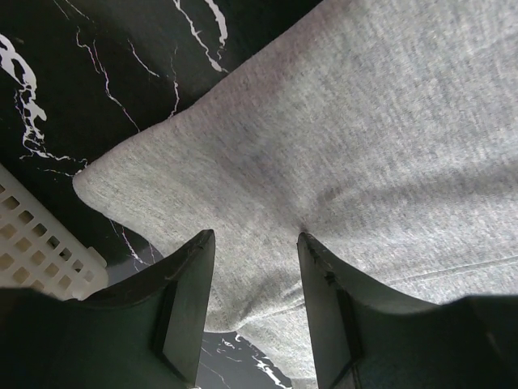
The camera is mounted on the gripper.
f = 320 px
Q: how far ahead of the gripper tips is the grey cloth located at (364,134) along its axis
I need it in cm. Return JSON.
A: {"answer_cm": 1.2}
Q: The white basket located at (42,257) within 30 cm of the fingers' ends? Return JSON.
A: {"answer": true}
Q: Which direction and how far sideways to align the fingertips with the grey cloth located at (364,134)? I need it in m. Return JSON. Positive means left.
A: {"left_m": -0.041}
